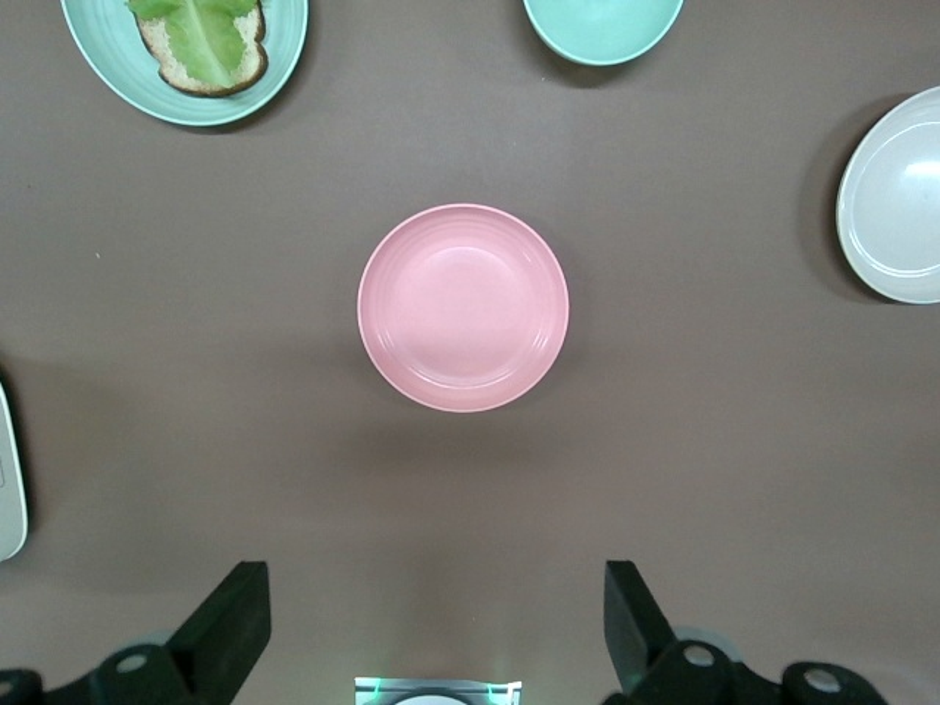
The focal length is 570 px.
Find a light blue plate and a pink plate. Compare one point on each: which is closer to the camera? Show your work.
Light blue plate: at (595, 33), depth ≈ 48.7 cm
Pink plate: at (461, 290), depth ≈ 55.1 cm
Depths: 48.7 < 55.1
Closer: light blue plate
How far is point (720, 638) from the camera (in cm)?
65.9
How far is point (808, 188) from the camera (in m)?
0.538
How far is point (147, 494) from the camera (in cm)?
59.7
